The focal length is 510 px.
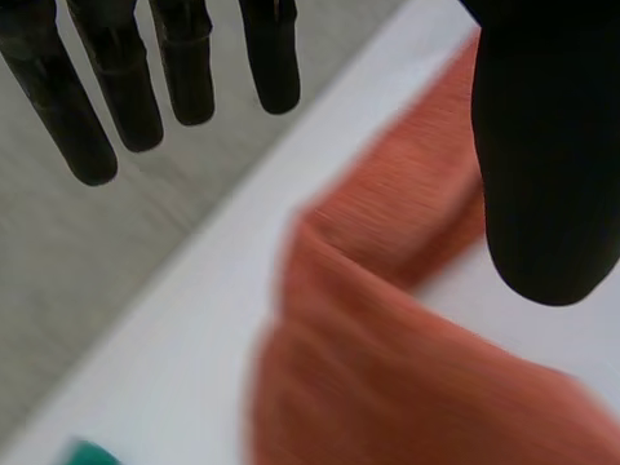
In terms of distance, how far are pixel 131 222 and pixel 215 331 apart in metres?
0.292

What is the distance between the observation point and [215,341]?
1.459 ft

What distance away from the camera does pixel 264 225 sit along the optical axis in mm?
577

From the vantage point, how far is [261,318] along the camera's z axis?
423 mm

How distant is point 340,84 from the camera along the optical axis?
0.822 m

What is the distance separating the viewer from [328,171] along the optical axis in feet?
1.864

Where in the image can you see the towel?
(443,450)

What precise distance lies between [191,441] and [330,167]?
1.091ft

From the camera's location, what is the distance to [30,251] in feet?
2.016

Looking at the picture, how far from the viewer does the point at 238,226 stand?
63.4 centimetres

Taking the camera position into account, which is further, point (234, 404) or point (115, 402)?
point (115, 402)

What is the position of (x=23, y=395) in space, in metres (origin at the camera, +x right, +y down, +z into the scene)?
(-0.366, 0.209, 0.612)

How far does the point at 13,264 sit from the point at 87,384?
0.177 meters

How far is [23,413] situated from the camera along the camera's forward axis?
2.011 ft

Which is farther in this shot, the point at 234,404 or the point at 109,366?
the point at 109,366

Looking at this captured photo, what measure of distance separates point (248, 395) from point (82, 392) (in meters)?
0.326

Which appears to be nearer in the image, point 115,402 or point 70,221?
point 115,402

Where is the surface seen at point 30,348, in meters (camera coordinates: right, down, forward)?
(-0.357, 0.148, 0.616)
